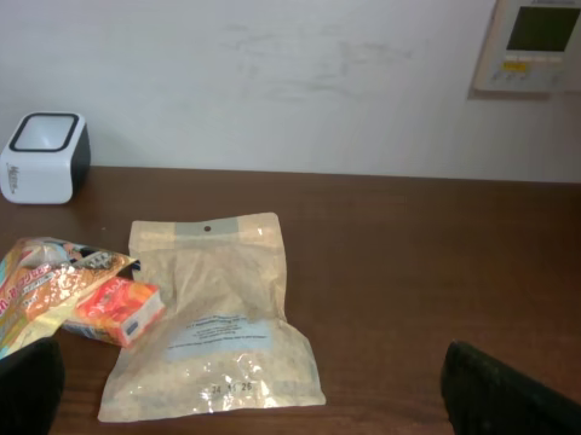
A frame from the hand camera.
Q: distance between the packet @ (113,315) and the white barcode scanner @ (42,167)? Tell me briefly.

281 millimetres or so.

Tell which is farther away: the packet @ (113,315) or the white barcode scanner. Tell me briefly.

The white barcode scanner, by depth.

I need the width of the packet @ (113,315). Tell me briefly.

I'd estimate 55 millimetres.

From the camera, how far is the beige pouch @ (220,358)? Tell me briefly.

The beige pouch @ (220,358) sits about 264 millimetres away.

